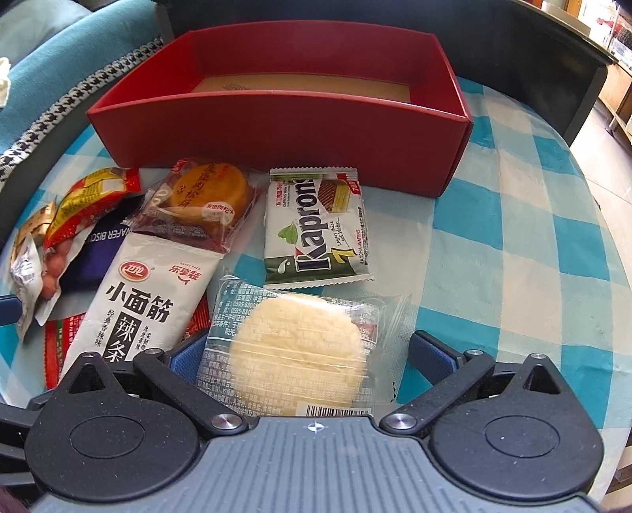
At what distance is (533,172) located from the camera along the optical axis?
0.202 metres

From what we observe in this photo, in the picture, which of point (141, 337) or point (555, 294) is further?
point (555, 294)

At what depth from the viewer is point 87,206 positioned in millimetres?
156

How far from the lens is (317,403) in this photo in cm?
10.0

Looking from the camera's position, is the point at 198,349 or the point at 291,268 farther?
the point at 291,268

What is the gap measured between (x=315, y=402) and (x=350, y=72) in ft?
1.027

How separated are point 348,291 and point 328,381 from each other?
0.066 metres

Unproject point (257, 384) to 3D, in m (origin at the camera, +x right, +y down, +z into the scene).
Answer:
(-0.021, 0.044, 0.102)

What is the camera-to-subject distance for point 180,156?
0.199 metres

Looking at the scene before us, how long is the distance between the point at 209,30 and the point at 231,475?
1.255ft

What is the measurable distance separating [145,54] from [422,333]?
51.4 cm

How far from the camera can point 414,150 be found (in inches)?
6.24

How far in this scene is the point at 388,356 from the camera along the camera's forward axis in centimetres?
14.4

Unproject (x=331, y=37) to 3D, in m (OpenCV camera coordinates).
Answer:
(0.017, -0.238, 0.238)

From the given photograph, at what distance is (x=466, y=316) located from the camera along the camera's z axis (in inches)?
5.97

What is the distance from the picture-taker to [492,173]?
20.1cm

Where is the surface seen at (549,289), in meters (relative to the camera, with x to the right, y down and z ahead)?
(0.159, 0.015, 0.154)

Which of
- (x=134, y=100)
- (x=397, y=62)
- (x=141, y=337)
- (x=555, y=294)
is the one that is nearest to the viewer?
(x=141, y=337)

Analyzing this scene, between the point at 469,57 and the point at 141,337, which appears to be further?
the point at 469,57

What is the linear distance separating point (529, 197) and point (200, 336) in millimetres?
248

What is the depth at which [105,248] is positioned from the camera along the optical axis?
6.50 inches

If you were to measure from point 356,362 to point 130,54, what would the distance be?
1.593ft

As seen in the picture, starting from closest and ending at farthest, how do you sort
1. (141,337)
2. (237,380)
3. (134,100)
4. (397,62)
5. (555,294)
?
(237,380) → (141,337) → (555,294) → (134,100) → (397,62)
